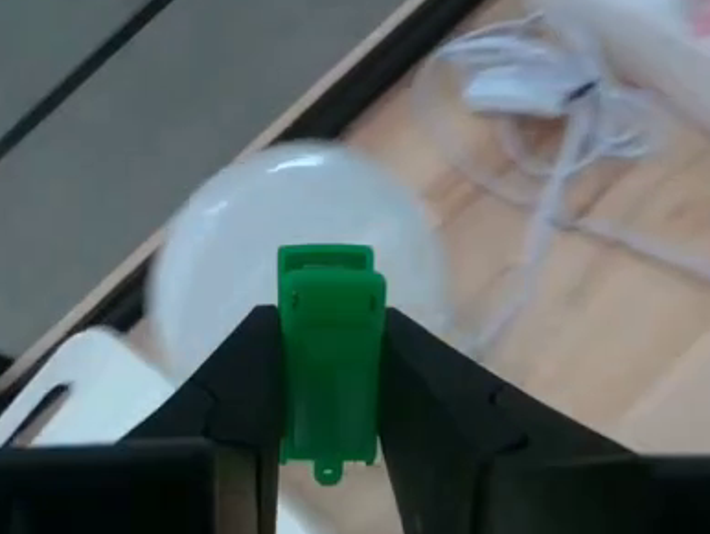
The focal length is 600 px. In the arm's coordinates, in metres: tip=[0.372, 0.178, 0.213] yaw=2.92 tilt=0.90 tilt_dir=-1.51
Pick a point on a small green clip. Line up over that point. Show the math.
Small green clip: at (330, 350)
Spot straight below the gripper: (336, 333)
Error right in the image ≈ 0.003 m
Error up in the image ≈ -0.009 m
Image right, in the arm's axes = (cos(yaw), sin(yaw)) = (cos(2.92), sin(2.92)) = (-0.976, 0.220)
Image up, in the arm's axes = (-sin(yaw), cos(yaw)) = (-0.220, -0.976)
Move = error right × image right + error up × image up = 0.003 × (-0.976, 0.220) + (-0.009) × (-0.220, -0.976) = (-0.001, 0.009) m
Target = tip + move = (0.372, 0.178) + (-0.001, 0.009) = (0.371, 0.187) m
Length of the move = √((-0.001)² + 0.009²) = 0.009 m
Lined up before the move (within 0.02 m)? 0.009 < 0.02, so yes
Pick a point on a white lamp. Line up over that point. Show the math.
White lamp: at (223, 251)
Spot straight below the gripper: (336, 333)
Error right in the image ≈ -0.046 m
Error up in the image ≈ 0.047 m
Image right, in the arm's axes = (cos(yaw), sin(yaw)) = (cos(2.92), sin(2.92)) = (-0.976, 0.220)
Image up, in the arm's axes = (-sin(yaw), cos(yaw)) = (-0.220, -0.976)
Move = error right × image right + error up × image up = -0.046 × (-0.976, 0.220) + 0.047 × (-0.220, -0.976) = (0.035, -0.056) m
Target = tip + move = (0.372, 0.178) + (0.035, -0.056) = (0.407, 0.122) m
Length of the move = √(0.035² + (-0.056)²) = 0.066 m
Lined up before the move (within 0.02 m)? 0.066 ≥ 0.02, so no
